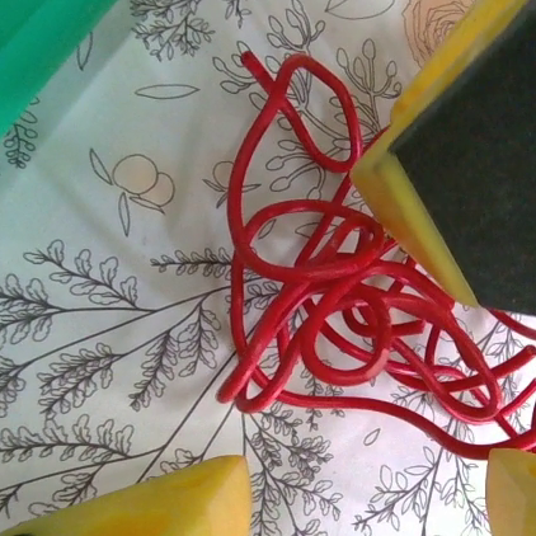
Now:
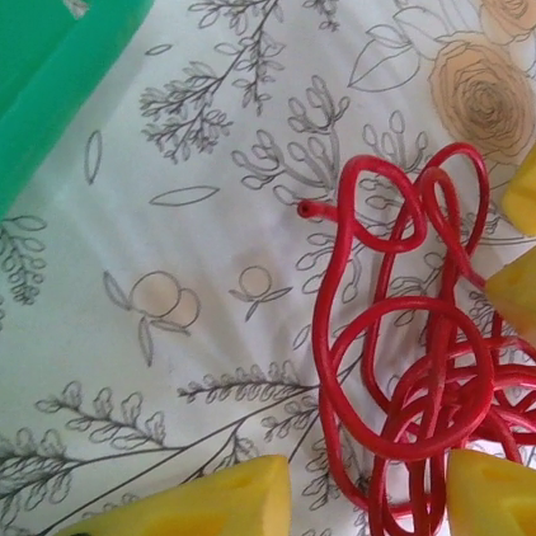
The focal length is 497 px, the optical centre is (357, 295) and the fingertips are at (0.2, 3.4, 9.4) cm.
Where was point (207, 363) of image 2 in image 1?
[178, 241]
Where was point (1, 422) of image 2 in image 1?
out of view
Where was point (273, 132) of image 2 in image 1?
[252, 44]
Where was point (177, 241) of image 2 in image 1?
[157, 130]
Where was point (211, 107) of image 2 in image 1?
[195, 15]
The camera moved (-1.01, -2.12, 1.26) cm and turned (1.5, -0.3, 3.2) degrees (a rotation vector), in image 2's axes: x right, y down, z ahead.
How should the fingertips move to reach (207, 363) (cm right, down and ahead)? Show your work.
In image 1: (178, 241)
Lens distortion: small
With the camera's turn undone = (178, 241) rotated by (-1.5, 0.3, -3.2) degrees = (179, 264)
Shift in y = 264 − 363 = -99 px
Pixels from centre = 264 − 295 = -31 px
Depth = (focal length × move down − pixels from centre × move ahead) / shift = (497 × (-2.12) − (-31) × 1.26) / (-99) = (-1053.64 − (-39.06)) / (-99) = -1014.58 / (-99) = 10.2 cm
Right of the camera = (x − centre x) × depth / focal length = (207 − 357) × 10.2 / 497 = -3.1 cm
Down from the camera = (y − centre y) × depth / focal length = (363 − 295) × 10.2 / 497 = 1.4 cm
Offset = (right, down, depth) − fingertips = (-3.1, 1.4, 10.2) − (0.2, 3.4, 9.4) = (-3.3, -2.0, 0.8) cm
Between the fingers? no
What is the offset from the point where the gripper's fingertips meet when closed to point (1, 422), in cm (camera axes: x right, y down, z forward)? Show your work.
In image 1: out of view, so can't triangulate
Depth ≈ 8.5 cm
Right of the camera = (x − centre x) × depth / focal length = (1 − 357) × 8.5 / 497 = -6.1 cm
Down from the camera = (y − centre y) × depth / focal length = (422 − 295) × 8.5 / 497 = 2.2 cm
Offset = (right, down, depth) − fingertips = (-6.1, 2.2, 8.5) − (0.2, 3.4, 9.4) = (-6.3, -1.2, -0.9) cm
Between the fingers? no
